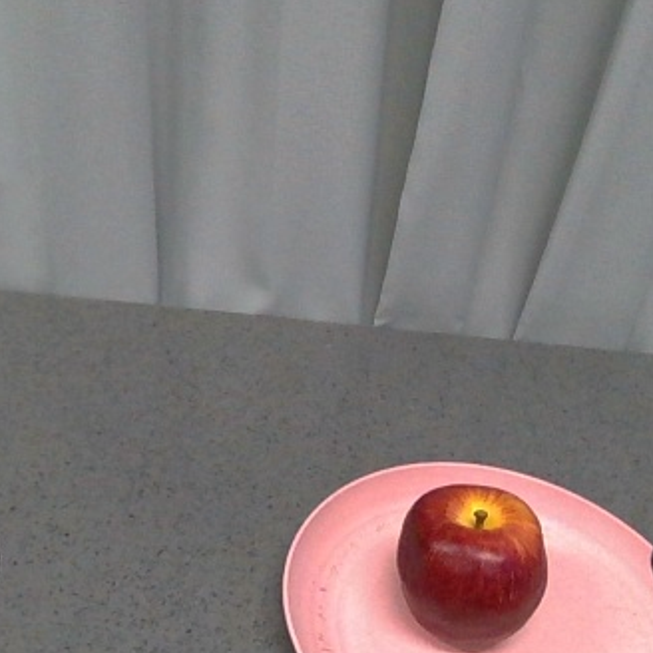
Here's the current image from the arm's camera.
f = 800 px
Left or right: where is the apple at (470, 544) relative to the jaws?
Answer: right
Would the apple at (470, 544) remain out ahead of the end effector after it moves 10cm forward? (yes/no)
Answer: yes
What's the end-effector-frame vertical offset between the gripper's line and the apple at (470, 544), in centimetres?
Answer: 19.8cm down
